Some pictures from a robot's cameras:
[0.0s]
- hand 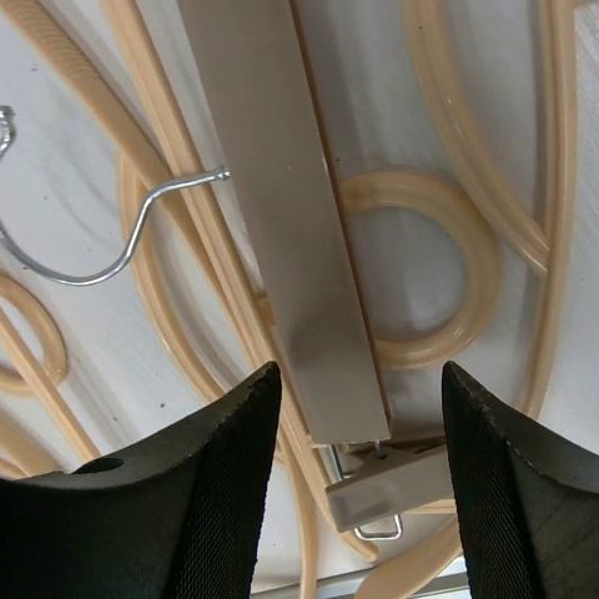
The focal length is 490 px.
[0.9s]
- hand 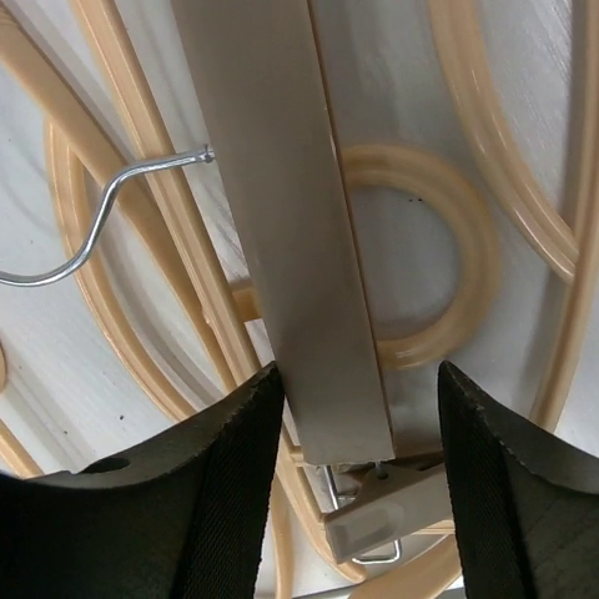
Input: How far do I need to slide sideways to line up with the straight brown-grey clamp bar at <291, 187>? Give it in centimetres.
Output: 1.4cm left, roughly.
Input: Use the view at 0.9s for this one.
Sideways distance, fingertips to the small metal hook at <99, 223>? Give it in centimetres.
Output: Should be 7.8cm left.
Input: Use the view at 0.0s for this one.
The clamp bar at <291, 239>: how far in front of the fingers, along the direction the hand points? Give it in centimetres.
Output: About 2.1cm.
